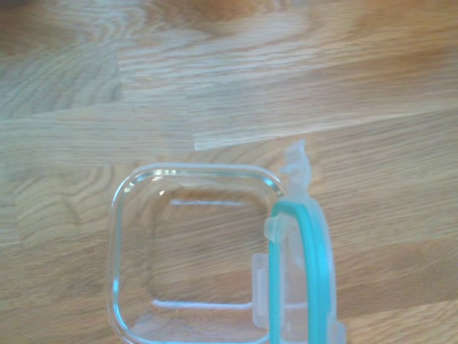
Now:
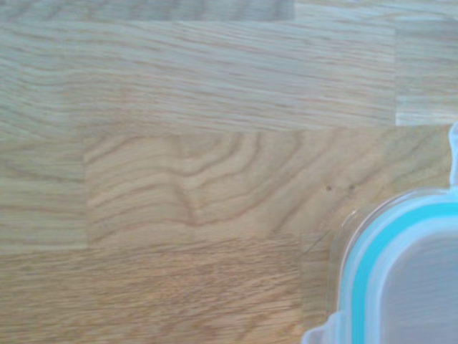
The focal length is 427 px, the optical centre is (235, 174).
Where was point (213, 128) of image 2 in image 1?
[84, 166]
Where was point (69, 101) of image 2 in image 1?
[3, 162]
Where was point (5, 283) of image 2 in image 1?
out of view
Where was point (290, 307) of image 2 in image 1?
[143, 268]
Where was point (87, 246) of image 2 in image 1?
[20, 242]
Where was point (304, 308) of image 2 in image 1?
[152, 268]
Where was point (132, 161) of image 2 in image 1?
[40, 191]
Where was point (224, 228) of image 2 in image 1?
[97, 224]
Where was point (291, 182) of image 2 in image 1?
[135, 192]
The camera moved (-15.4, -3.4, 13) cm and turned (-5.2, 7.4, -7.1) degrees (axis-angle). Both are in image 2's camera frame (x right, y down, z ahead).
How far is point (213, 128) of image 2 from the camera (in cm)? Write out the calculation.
Match in image 1: (84, 166)
Lens distortion: small
With the camera's turn undone = (84, 166) rotated by (5.2, -7.4, 7.1) degrees = (22, 102)
Parallax in x = 22 - 213 = -191 px
Pixels from centre = 22 - 235 = -213 px
Depth = (focal length · move right - pixels from centre · move ahead) / parallax = (427 · (-15.4) - (-213) · 13) / (-191) = (-6575.8 - (-2769)) / (-191) = -3806.8 / (-191) = 19.9 cm
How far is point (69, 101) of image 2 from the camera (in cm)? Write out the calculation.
Match in image 1: (3, 162)
Lens distortion: small
With the camera's turn undone = (3, 162) rotated by (5.2, -7.4, 7.1) degrees = (-71, 85)
Parallax in x = -71 - 69 = -140 px
Pixels from centre = -71 - 235 = -306 px
Depth = (focal length · move right - pixels from centre · move ahead) / parallax = (427 · (-15.4) - (-306) · 13) / (-140) = (-6575.8 - (-3978)) / (-140) = -2597.8 / (-140) = 18.6 cm
